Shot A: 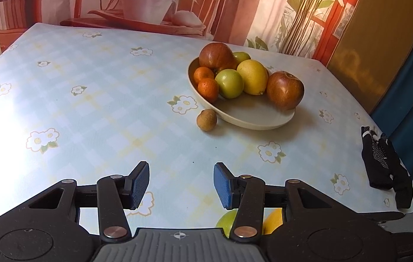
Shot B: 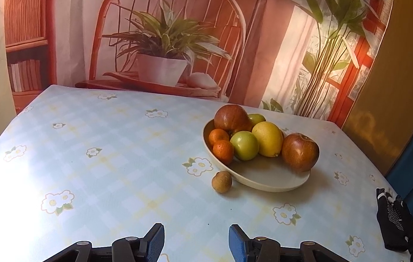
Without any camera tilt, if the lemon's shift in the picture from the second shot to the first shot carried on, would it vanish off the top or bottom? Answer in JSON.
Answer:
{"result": "top"}
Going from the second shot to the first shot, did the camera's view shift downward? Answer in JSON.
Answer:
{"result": "yes"}
